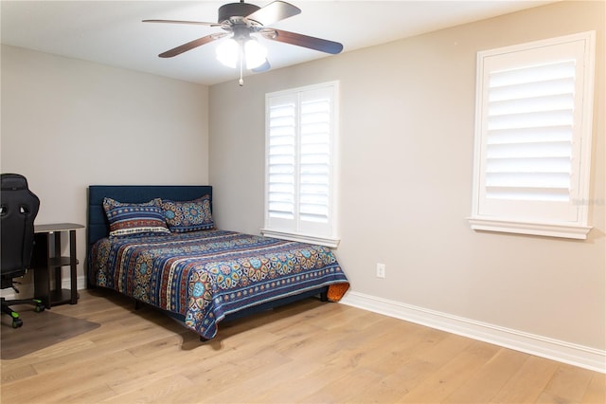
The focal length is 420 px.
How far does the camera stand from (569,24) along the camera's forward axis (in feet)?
8.70

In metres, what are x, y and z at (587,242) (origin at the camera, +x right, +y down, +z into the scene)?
(1.78, 0.25, 2.63)

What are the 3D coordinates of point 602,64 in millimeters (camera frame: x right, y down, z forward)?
(1811, -833, 2541)

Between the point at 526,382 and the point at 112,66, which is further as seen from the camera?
the point at 112,66

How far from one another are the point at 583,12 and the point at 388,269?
2.26 m

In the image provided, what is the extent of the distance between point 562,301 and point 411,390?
123 centimetres

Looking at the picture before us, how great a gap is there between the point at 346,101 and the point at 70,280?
9.94ft

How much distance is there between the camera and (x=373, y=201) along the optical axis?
3.69m

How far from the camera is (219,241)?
13.5 ft

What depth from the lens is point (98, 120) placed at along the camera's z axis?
434cm

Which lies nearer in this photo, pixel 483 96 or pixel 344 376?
pixel 344 376

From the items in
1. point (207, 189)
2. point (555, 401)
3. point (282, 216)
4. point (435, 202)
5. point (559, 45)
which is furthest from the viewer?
point (207, 189)

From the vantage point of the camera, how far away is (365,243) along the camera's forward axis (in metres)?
3.76

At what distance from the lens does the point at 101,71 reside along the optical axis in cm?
434

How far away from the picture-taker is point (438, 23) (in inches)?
122

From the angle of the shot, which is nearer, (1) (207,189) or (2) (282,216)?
(2) (282,216)

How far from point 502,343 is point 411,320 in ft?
2.32

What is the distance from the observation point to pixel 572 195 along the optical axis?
8.65ft

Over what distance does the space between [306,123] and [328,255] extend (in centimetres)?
130

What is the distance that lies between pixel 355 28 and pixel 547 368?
8.79 ft

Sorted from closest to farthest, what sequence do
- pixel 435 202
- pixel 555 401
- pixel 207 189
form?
pixel 555 401 < pixel 435 202 < pixel 207 189

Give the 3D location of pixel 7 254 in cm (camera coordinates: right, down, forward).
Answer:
(-215, 38, 305)

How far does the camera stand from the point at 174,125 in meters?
4.97
